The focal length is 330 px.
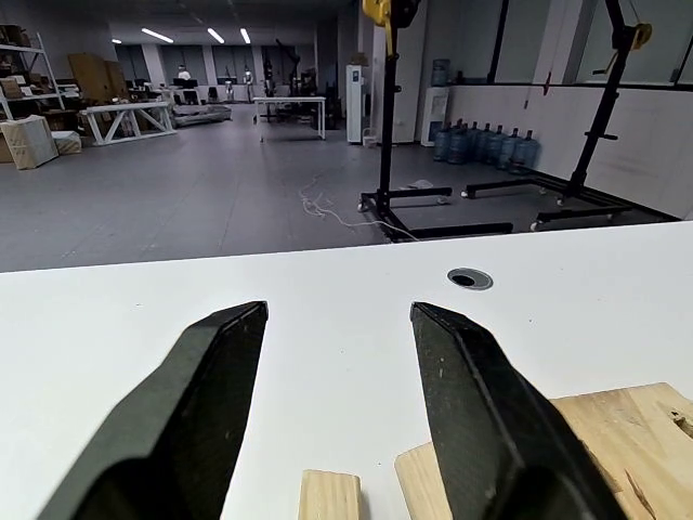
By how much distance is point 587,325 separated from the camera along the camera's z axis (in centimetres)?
36.9

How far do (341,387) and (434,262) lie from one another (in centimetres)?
27.3

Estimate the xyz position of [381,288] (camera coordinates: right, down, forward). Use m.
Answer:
(0.047, 0.006, 0.437)

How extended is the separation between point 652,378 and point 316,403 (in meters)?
0.310

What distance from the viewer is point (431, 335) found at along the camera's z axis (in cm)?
8.6

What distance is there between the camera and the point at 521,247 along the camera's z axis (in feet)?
1.766

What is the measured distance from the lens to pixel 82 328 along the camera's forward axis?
1.220 ft

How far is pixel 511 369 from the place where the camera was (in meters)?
0.064

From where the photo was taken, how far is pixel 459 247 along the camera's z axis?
0.540 m

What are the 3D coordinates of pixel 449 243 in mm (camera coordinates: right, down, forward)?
(176, -69, 557)

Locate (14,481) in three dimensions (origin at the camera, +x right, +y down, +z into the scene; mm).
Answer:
(-236, 140, 225)

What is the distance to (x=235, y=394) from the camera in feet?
0.251

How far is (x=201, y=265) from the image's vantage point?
49.1cm

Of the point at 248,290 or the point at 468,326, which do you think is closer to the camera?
the point at 468,326

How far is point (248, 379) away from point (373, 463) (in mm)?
191

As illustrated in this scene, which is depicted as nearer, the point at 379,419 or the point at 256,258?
the point at 379,419

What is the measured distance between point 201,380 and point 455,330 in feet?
0.176

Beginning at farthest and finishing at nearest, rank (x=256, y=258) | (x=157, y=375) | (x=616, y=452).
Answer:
(x=256, y=258) > (x=616, y=452) > (x=157, y=375)

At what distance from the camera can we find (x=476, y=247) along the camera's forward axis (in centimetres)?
53.9

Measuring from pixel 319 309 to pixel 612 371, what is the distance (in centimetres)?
30.3

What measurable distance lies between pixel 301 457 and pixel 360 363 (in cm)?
10.5

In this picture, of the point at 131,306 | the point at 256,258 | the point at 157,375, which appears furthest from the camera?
the point at 256,258

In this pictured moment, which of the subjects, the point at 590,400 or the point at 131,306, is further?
the point at 131,306
